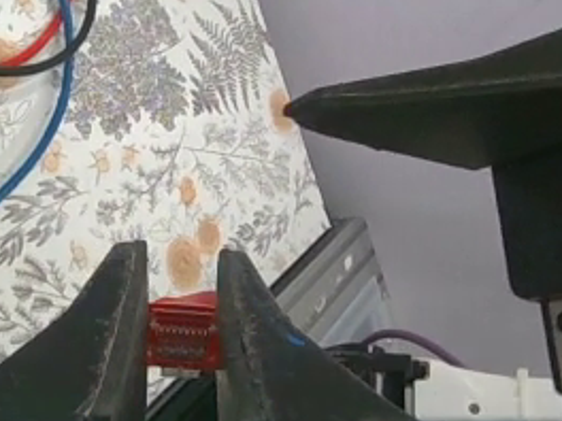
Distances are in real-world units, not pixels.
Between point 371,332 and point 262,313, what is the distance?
76.2 centimetres

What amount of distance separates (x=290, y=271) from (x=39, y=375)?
661mm

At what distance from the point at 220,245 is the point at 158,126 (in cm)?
10.8

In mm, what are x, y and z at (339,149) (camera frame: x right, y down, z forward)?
(57, -61, 843)

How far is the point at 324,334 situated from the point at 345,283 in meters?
0.069

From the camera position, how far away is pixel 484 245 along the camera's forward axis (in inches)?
32.54

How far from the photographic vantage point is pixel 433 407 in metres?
0.535

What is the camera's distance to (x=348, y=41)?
2.585 feet

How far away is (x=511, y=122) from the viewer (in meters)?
0.206

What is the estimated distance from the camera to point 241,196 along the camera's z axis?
27.24 inches

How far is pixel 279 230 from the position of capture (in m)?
0.736

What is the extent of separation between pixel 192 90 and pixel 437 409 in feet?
0.979

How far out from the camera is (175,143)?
624 mm

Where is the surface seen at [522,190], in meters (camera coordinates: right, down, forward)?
(0.065, -0.006, 0.233)

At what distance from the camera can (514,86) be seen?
7.40 inches

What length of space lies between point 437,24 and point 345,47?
0.088 metres

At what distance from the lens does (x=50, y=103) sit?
20.25 inches

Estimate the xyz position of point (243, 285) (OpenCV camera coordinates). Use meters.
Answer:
(-0.006, 0.011, 0.120)

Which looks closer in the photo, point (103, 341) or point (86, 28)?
point (103, 341)
